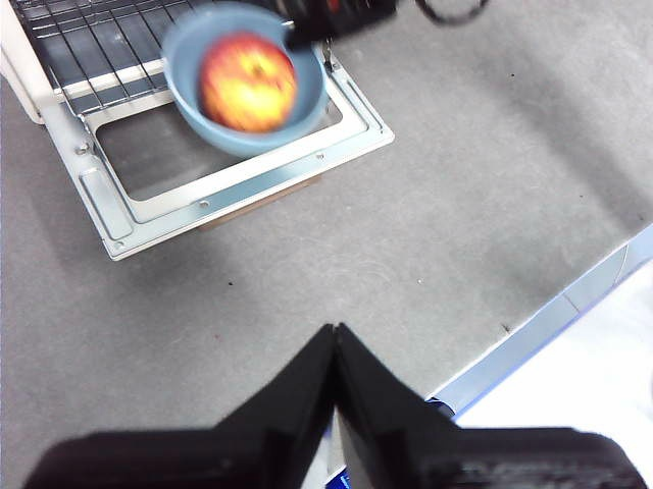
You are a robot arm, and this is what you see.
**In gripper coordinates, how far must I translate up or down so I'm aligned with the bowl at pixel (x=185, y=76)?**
up by 6.7 cm

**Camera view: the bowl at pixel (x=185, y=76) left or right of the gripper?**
left

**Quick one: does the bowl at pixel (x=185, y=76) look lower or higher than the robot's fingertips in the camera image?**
higher

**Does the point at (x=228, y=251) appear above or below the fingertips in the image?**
above

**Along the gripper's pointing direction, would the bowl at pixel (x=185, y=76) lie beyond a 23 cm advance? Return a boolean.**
true

